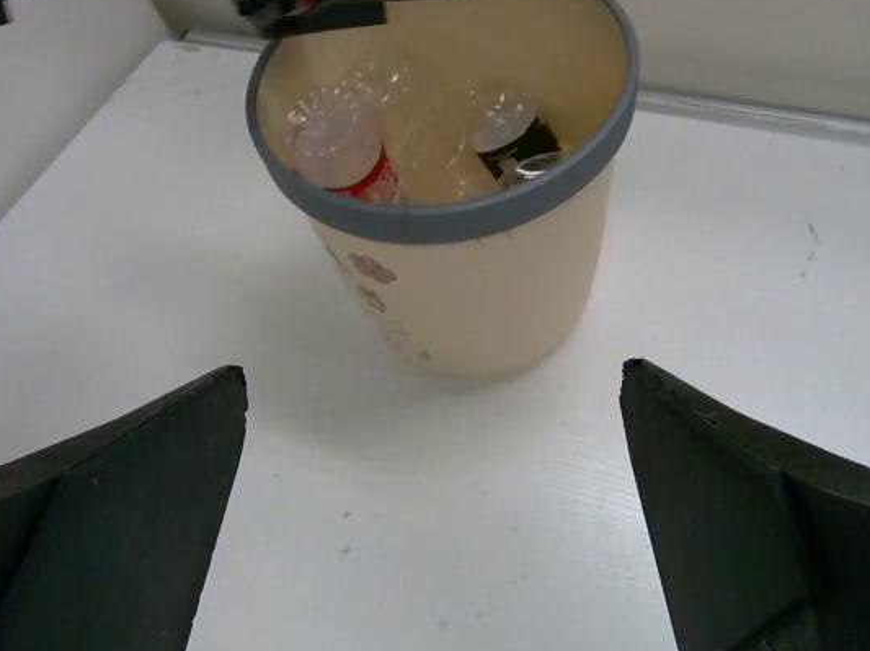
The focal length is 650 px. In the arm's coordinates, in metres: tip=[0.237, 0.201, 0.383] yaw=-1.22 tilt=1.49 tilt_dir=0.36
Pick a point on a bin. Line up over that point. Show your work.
Bin: at (485, 289)
Spot straight below the gripper: (521, 623)
Gap right in the picture ≈ -0.002 m
Gap up in the picture ≈ 0.164 m
Picture right, in the arm's axes = (cos(yaw), sin(yaw)) = (cos(-1.22), sin(-1.22)) = (0.344, -0.939)
Picture up, in the arm's axes = (-sin(yaw), cos(yaw)) = (0.939, 0.344)
Move = gap right × picture right + gap up × picture up = -0.002 × (0.344, -0.939) + 0.164 × (0.939, 0.344) = (0.153, 0.058) m
Target = tip + move = (0.237, 0.201) + (0.153, 0.058) = (0.390, 0.259) m
Length of the move = √(0.153² + 0.058²) = 0.164 m
Lined up before the move (within 0.02 m)? 0.164 ≥ 0.02, so no
